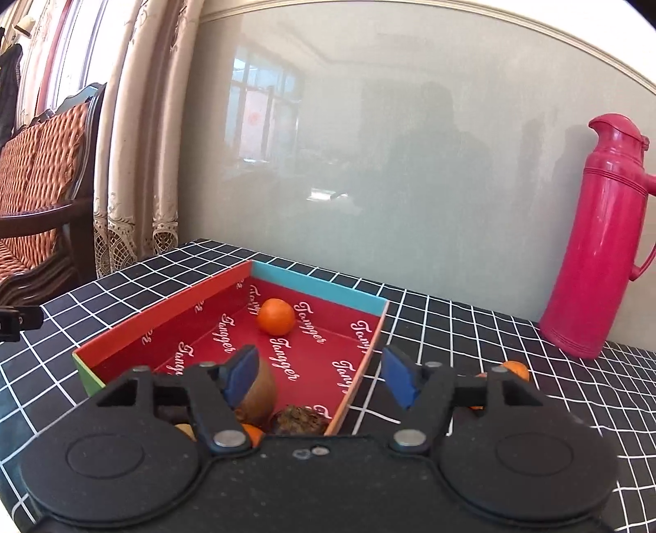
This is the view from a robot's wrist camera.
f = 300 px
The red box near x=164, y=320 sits 9.3 inches from the camera.
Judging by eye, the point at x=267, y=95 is 20.6 inches from the camera.
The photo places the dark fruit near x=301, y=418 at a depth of 7.4 inches.
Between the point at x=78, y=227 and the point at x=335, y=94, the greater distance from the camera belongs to the point at x=78, y=227.
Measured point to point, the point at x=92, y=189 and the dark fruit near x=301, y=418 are 30.2 inches apart.
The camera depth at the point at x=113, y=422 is 2.1 inches.
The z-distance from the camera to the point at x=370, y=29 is 16.4 inches.
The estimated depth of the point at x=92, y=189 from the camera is 23.2 inches.
